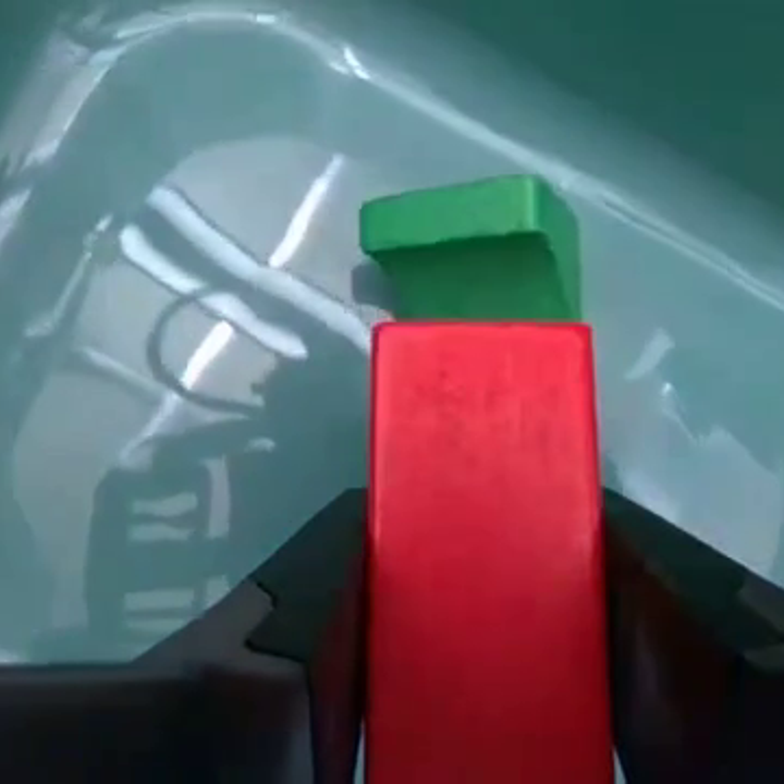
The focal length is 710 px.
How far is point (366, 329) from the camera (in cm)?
14.3
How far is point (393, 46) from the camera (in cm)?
14.2
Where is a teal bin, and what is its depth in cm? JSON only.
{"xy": [44, 297], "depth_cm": 13.5}
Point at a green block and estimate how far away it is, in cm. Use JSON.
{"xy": [471, 242], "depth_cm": 11.7}
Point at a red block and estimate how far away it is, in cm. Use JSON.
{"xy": [486, 545], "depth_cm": 8.7}
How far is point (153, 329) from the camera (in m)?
0.138
